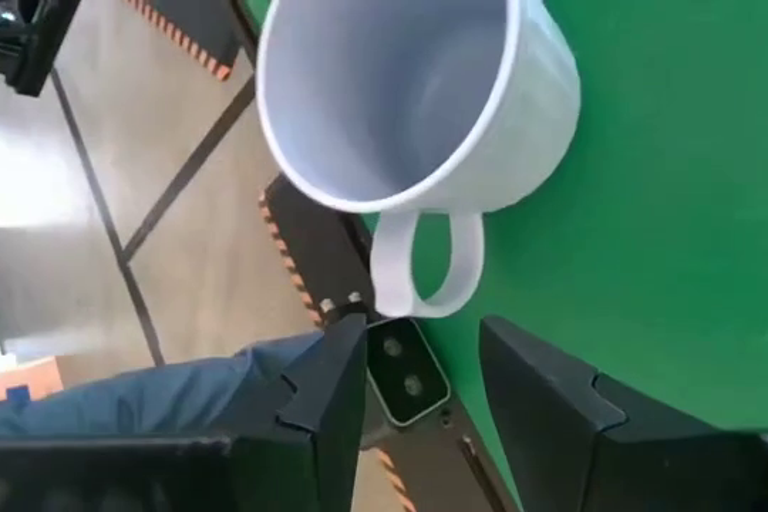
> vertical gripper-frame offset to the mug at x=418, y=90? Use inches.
Up 2.1 inches
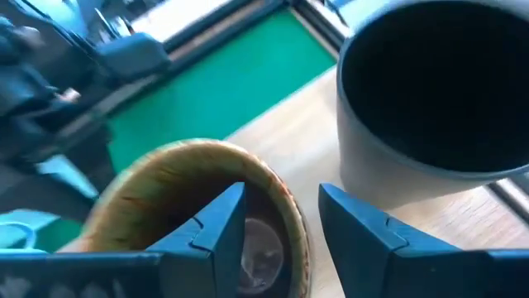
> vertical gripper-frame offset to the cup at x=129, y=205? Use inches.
Down 0.6 inches
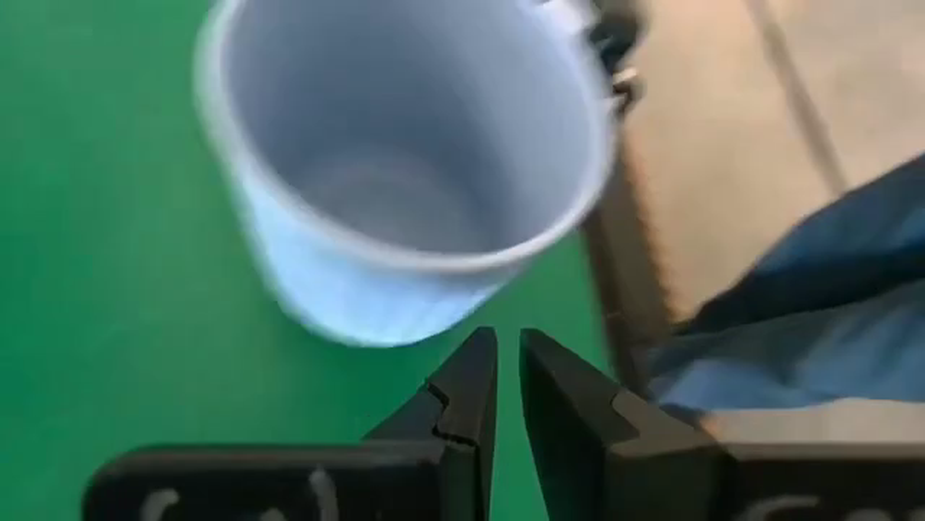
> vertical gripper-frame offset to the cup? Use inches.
Up 1.9 inches
